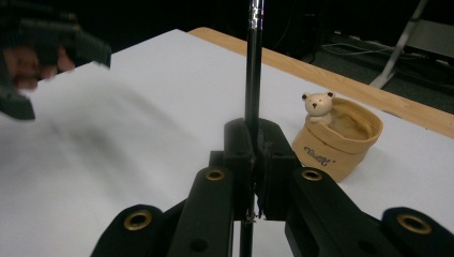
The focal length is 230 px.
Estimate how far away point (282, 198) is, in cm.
7.7
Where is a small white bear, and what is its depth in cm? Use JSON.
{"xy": [317, 101], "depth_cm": 24.6}
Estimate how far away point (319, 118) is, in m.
0.253
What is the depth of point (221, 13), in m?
1.485
